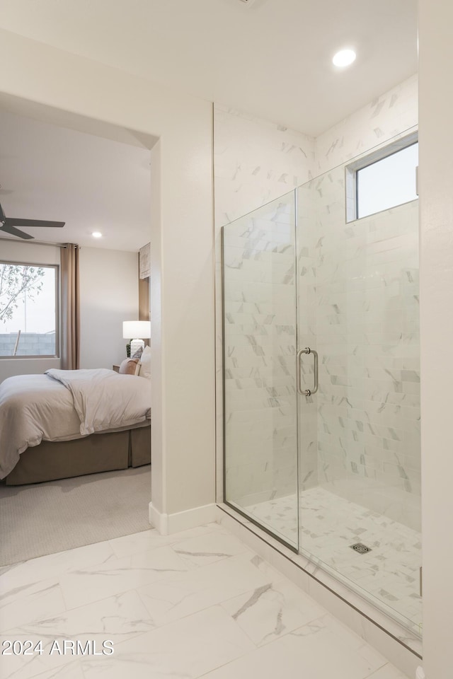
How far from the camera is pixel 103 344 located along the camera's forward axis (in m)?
6.83

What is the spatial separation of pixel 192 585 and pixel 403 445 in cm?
131

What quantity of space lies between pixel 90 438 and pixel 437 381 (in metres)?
3.13

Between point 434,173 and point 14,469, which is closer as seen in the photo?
point 434,173

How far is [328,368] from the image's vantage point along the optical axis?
2.38 metres

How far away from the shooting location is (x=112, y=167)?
12.7 feet

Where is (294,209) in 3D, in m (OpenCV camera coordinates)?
(0.39, -0.73, 2.28)

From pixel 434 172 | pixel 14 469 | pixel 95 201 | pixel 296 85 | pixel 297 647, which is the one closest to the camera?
pixel 434 172

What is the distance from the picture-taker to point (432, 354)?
1.05m

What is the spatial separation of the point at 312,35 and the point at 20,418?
3.23 m

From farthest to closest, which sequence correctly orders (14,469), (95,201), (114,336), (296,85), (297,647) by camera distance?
1. (114,336)
2. (95,201)
3. (14,469)
4. (296,85)
5. (297,647)

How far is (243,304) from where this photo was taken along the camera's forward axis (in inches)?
103

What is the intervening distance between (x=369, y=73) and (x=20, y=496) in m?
3.75

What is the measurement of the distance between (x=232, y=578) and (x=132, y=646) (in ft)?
1.93

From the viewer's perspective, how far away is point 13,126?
3.08 m

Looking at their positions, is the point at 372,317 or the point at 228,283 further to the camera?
the point at 228,283

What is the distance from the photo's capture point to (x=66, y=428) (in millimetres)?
3385

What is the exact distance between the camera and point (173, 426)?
2.49 metres

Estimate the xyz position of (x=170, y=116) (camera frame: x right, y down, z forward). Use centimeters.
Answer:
(-35, -138, 250)

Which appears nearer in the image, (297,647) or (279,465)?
(297,647)

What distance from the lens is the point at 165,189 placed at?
8.14 feet

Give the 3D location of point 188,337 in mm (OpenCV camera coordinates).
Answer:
(-239, -11, 2553)

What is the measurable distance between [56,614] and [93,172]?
3.64 m
